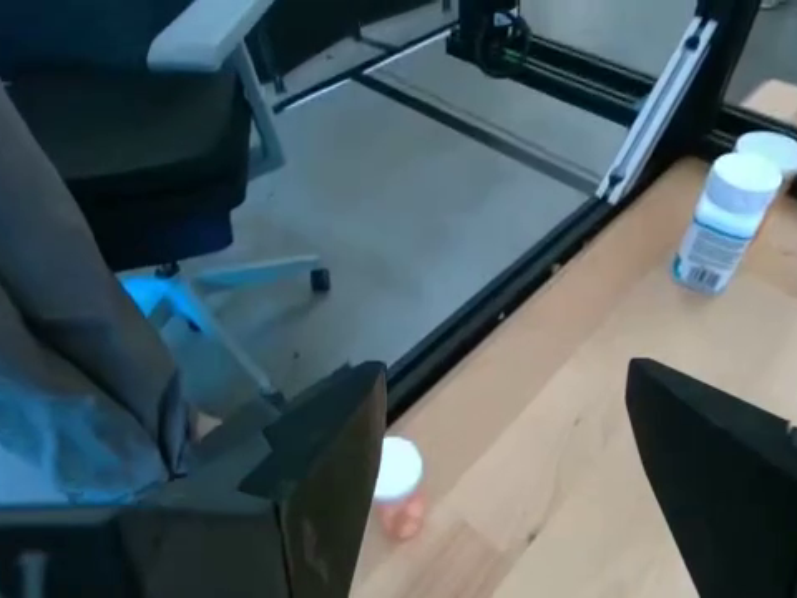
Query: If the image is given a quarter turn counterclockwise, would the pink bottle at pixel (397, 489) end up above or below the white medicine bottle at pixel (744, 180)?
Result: Below.
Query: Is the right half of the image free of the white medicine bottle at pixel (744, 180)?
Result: No.
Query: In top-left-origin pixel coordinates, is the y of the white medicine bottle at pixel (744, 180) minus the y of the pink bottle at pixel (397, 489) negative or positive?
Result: Negative.
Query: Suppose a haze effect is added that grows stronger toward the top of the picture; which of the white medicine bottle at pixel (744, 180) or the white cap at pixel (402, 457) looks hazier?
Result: The white medicine bottle.
